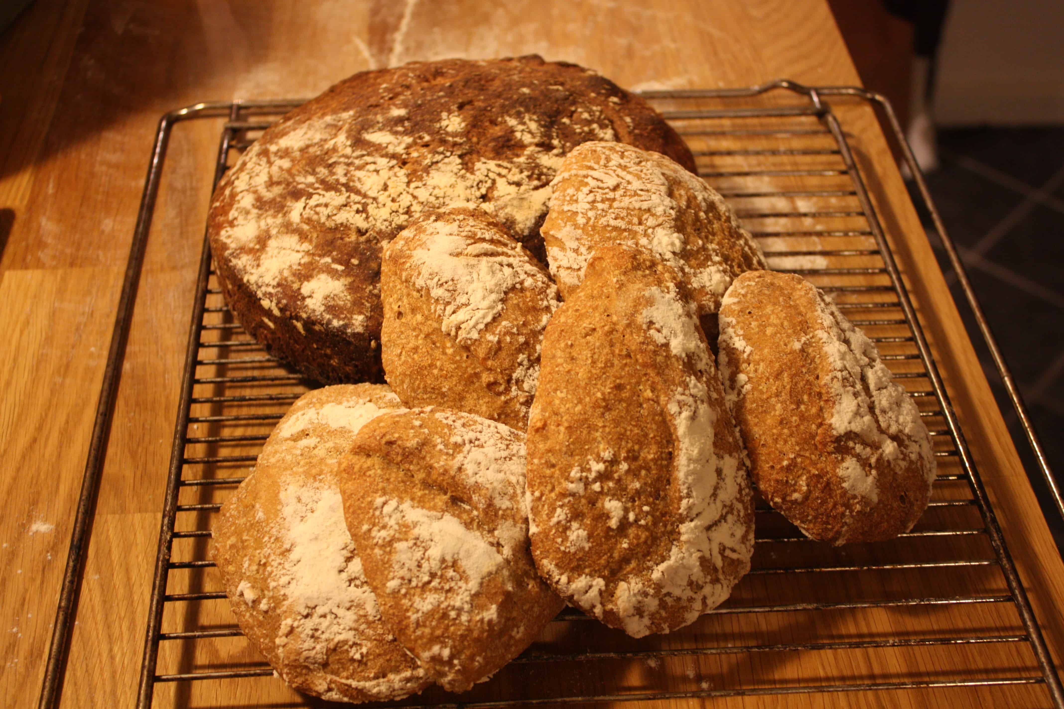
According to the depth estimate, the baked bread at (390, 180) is 50.0 cm from the camera.
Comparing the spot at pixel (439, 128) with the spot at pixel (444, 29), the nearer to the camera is the spot at pixel (439, 128).
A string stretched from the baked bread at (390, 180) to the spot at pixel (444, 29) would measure 25.3 cm.
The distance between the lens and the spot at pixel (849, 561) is 47.6 cm.
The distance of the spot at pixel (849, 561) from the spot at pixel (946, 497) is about 6.4 cm.
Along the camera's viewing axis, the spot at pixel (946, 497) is 49.6 cm out.
